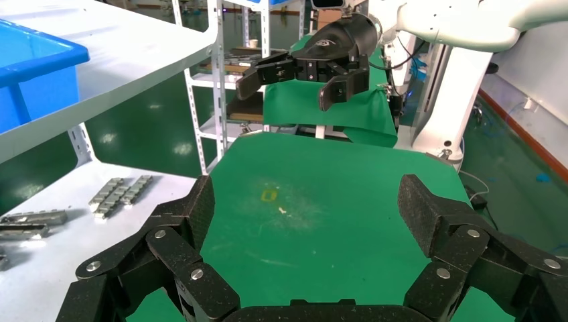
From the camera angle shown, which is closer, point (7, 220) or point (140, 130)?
point (7, 220)

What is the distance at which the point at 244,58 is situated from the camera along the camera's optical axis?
6.236 ft

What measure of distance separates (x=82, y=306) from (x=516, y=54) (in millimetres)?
4448

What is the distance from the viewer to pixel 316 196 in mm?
648

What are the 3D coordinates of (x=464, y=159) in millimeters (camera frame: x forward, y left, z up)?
(2598, -1611, 48)

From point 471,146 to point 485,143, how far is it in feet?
0.678

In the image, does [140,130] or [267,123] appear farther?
[140,130]

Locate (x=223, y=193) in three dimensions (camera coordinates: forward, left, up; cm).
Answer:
(63.6, 13.4, -6.3)

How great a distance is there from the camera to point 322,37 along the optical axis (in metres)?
0.377

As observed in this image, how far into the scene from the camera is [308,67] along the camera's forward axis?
14.00 inches

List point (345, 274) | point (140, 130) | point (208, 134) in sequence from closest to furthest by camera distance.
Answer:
point (345, 274)
point (208, 134)
point (140, 130)

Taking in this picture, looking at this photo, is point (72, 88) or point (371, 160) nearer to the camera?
point (72, 88)

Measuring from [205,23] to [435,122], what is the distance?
6.049 meters

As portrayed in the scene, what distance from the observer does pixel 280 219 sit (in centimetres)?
58.3

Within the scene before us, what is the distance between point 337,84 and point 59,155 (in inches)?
110.70

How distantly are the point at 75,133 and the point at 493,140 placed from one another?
3.437 meters

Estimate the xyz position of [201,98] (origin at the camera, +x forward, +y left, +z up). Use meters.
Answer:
(3.129, 0.893, 0.714)

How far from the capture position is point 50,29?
0.534m

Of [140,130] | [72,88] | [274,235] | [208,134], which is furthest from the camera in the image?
[140,130]

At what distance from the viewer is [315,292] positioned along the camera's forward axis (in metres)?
0.450

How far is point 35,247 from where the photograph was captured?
2.122ft

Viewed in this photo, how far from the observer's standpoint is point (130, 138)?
2525 mm

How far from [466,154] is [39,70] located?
3.054m
